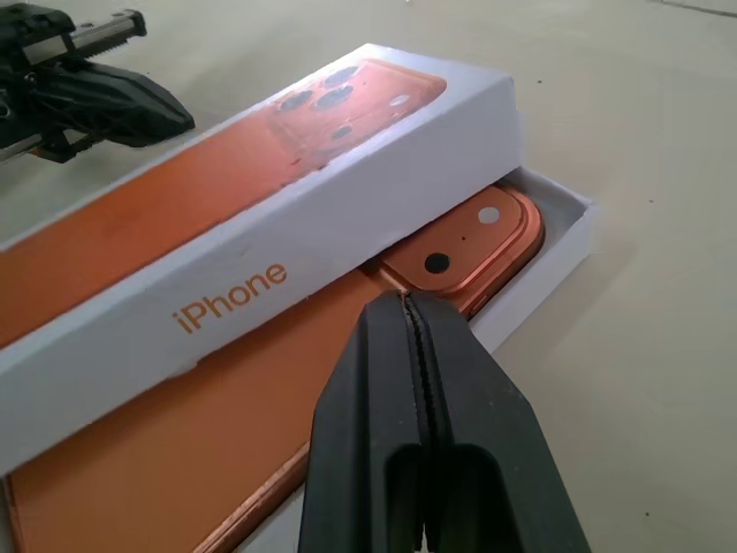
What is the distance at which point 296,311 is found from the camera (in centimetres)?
11.6

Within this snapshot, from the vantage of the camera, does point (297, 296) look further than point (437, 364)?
Yes

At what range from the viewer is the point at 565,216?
125 millimetres

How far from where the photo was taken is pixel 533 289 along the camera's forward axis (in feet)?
0.397

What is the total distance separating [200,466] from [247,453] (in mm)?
11

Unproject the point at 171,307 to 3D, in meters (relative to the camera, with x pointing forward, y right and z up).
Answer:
(0.104, -0.044, -0.007)

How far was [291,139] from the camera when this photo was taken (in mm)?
126

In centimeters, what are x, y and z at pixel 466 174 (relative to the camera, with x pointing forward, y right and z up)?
(11.8, 2.7, 2.6)

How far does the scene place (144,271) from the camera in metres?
0.104

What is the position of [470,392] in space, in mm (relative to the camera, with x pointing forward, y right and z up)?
(63, 15, -16)

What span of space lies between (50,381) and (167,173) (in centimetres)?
6.6

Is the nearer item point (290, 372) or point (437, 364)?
point (437, 364)

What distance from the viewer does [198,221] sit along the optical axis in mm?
110

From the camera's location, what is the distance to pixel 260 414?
0.336 feet

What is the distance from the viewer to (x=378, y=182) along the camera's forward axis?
11.0 centimetres

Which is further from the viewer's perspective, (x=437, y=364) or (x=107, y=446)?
(x=107, y=446)

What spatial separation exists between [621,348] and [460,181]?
0.060 metres

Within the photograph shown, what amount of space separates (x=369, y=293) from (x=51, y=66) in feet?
0.623

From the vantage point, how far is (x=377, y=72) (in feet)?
0.469

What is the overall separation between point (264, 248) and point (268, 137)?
0.044 meters

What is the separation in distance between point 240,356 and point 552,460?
77mm
